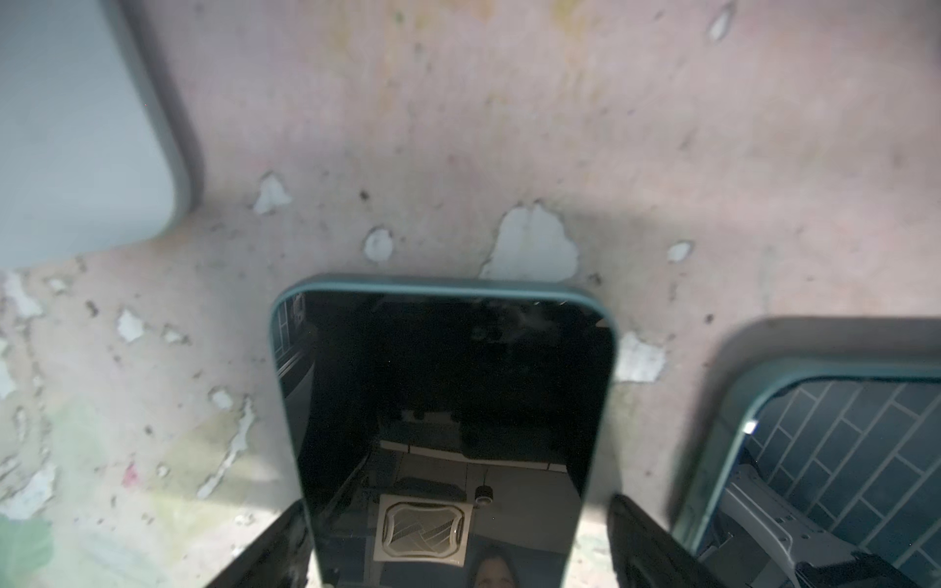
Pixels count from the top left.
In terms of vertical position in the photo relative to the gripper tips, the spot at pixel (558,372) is further up.
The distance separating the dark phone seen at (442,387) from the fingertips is 39 mm.
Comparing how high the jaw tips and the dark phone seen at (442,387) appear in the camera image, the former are lower.
